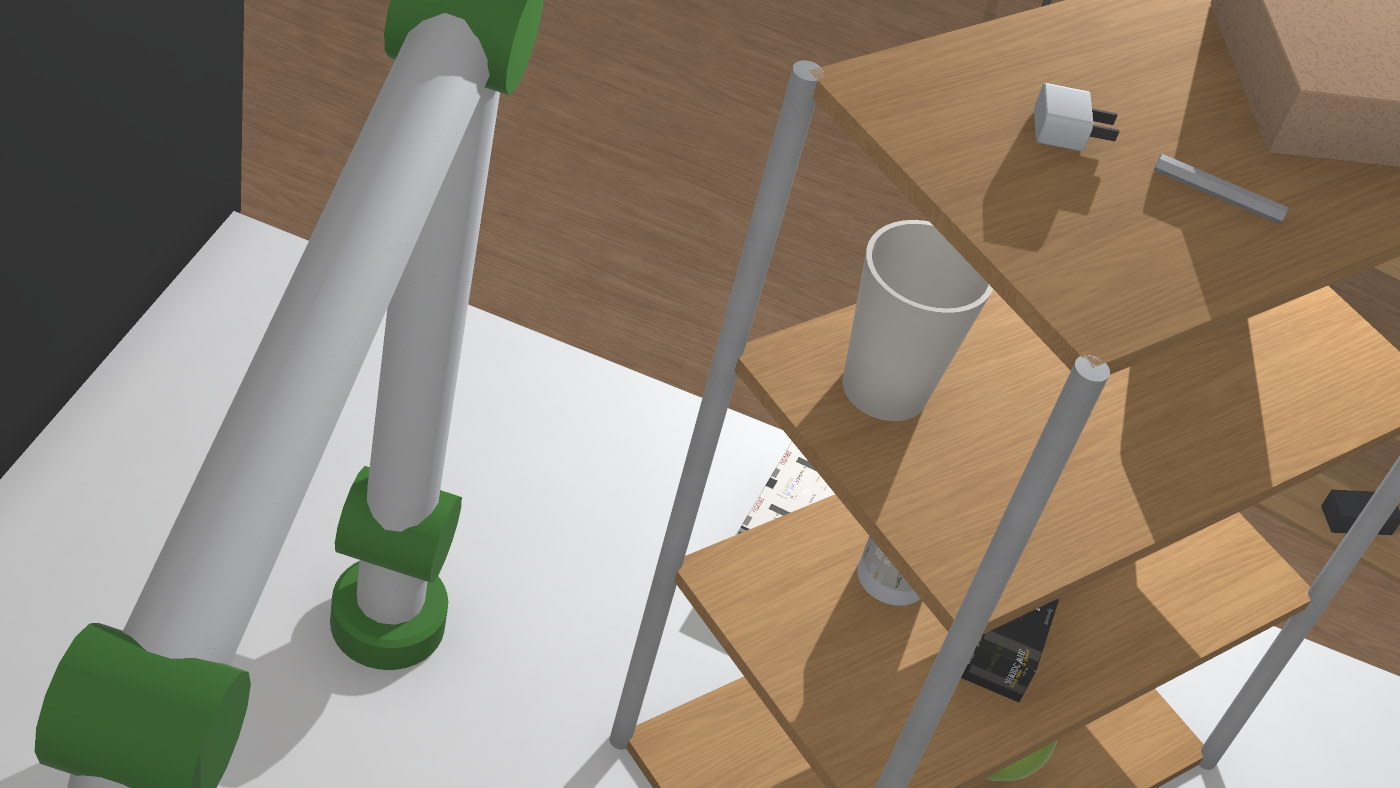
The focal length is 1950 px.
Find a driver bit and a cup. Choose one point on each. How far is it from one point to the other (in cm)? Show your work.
Driver bit: at (1221, 189), depth ≈ 93.0 cm
Cup: at (904, 330), depth ≈ 100.8 cm
Gap across the image ≈ 15.7 cm
Depth gap = 100.8 − 93.0 = 7.8 cm
Total distance = √(gap across the image² + depth gap²) = √(15.7² + 7.8²) = 17.5 cm
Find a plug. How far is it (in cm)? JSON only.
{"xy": [1070, 118], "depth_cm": 92.7}
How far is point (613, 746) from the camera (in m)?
1.368
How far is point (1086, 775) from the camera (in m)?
1.413
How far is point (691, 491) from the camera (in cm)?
116.3
